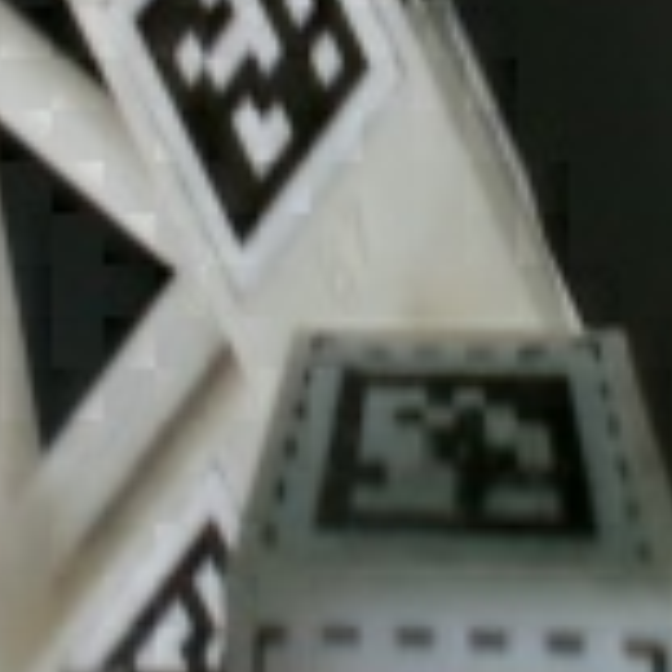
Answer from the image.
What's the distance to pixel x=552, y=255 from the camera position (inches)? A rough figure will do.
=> 9 inches.
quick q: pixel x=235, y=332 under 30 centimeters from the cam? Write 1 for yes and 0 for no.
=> 1
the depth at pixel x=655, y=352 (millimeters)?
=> 219 millimeters.
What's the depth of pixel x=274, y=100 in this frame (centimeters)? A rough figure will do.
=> 12 centimeters.
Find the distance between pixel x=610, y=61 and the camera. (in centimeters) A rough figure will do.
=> 21 centimeters.
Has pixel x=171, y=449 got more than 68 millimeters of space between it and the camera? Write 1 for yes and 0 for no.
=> 1
